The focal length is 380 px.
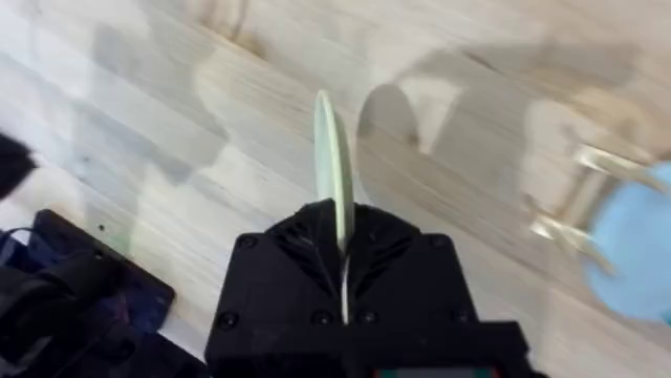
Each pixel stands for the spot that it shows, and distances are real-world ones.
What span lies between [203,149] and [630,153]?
0.392 meters

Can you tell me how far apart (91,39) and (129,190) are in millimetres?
165

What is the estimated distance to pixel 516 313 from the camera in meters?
0.371

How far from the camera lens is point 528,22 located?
0.306 m

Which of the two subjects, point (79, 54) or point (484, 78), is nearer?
point (484, 78)

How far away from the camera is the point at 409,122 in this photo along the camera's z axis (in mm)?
348

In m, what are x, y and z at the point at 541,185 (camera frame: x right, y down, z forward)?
(0.177, 0.002, 0.336)

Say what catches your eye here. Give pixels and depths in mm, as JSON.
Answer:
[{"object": "rack", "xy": [571, 227], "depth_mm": 328}, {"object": "blue plate", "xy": [640, 252], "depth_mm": 272}]

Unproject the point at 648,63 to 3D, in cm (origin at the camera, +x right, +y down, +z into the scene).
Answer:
(23.7, -9.2, 29.5)

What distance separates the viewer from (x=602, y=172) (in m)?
0.312

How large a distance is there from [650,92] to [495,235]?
0.542 feet

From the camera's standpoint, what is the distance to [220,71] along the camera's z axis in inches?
14.86

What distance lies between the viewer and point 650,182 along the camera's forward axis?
0.932ft

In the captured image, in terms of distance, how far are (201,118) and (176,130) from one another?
0.034 meters

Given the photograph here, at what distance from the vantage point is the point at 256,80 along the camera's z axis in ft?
1.217

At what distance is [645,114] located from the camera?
0.998 ft

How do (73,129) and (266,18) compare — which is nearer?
(266,18)

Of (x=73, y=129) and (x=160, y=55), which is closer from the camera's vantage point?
(x=160, y=55)
